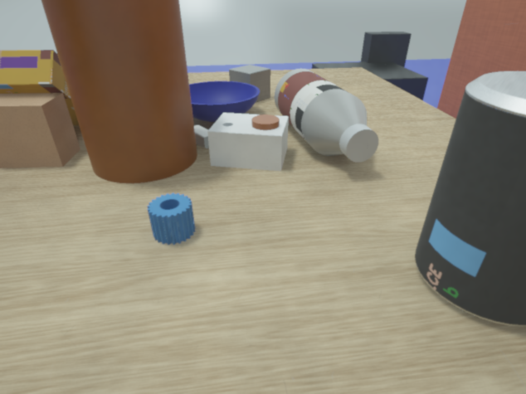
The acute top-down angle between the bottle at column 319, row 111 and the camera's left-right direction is 76 degrees.
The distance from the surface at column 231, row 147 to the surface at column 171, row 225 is 11.6 cm.
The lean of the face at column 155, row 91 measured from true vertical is 0 degrees.
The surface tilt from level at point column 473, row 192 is 90 degrees.
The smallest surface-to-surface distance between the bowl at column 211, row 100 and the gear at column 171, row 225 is 17.7 cm.
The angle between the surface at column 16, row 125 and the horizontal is 90 degrees.
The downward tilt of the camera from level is 32 degrees.
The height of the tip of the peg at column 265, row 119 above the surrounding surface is 0.6 cm.
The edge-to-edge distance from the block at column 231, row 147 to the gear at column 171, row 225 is 8.8 cm.
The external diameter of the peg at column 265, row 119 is 2.6 cm.
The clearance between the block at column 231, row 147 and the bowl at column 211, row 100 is 4.0 cm.
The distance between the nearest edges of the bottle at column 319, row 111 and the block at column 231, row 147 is 0.9 cm.
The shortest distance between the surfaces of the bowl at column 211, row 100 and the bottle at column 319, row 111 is 2.2 cm.
